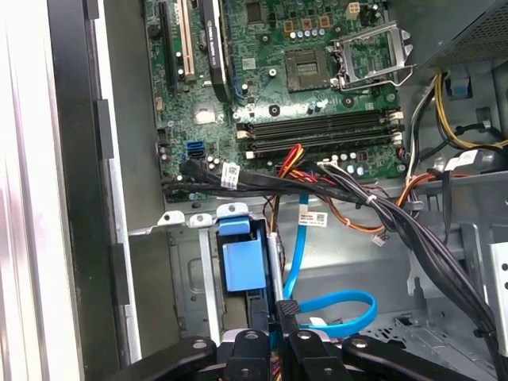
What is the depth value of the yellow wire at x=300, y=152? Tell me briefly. About 25cm.
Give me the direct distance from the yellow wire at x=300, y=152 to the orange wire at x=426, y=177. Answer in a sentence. I'd say 12cm.
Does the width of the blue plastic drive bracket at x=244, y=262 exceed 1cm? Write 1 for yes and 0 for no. 1
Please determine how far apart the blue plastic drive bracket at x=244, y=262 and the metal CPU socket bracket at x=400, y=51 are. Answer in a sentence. It's about 25cm.
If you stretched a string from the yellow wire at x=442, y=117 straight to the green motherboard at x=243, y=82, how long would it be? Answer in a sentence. I get 19cm.
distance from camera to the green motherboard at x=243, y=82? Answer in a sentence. It's about 32cm away.
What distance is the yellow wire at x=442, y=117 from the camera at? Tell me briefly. Close to 29cm.
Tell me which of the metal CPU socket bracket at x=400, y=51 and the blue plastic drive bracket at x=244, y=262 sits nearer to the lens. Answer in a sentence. The blue plastic drive bracket is closer to the camera.
